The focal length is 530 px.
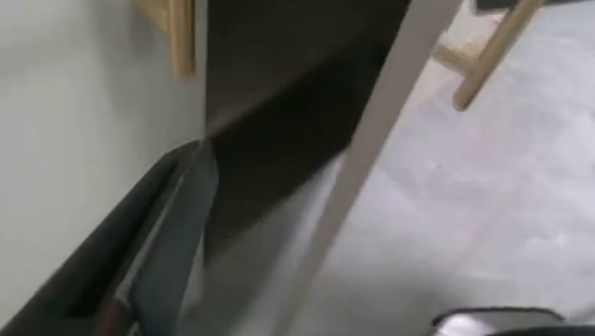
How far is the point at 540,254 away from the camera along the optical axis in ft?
2.972

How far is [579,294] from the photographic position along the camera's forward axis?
88.2 cm

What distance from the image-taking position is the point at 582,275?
35.54 inches

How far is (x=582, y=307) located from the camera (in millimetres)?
869

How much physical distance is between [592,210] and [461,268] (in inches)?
13.02

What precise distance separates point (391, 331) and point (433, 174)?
0.960ft

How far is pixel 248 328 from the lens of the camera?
2.481 ft

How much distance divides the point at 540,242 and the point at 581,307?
132 millimetres

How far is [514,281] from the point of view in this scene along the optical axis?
87.4 cm

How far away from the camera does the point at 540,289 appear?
2.876 feet

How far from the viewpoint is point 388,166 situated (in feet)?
3.022

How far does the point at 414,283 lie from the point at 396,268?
0.037 metres

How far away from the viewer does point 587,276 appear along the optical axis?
905mm

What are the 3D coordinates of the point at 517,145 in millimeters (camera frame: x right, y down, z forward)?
(434, -45, 995)

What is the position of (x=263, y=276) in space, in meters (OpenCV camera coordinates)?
(-0.048, 0.160, 0.794)

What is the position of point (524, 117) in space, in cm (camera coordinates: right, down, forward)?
(46.3, -10.4, 103.1)
